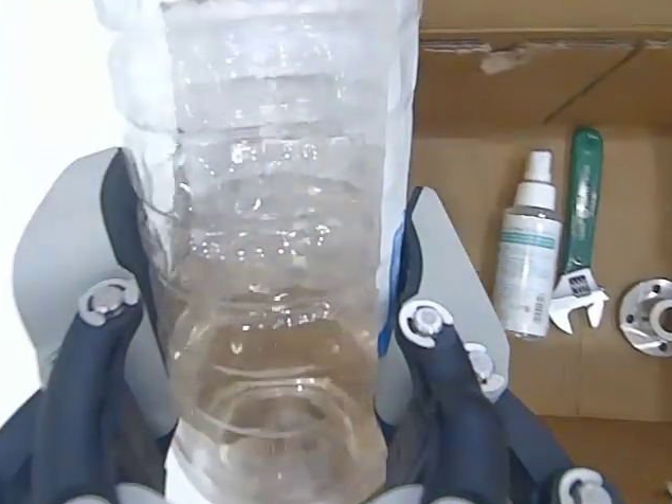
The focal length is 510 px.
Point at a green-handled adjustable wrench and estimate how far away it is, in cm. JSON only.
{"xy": [577, 289], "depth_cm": 36.9}
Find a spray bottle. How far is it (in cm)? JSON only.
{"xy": [530, 235], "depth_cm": 35.5}
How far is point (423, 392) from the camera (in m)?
0.08
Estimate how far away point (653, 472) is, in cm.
27.8
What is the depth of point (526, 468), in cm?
7.4
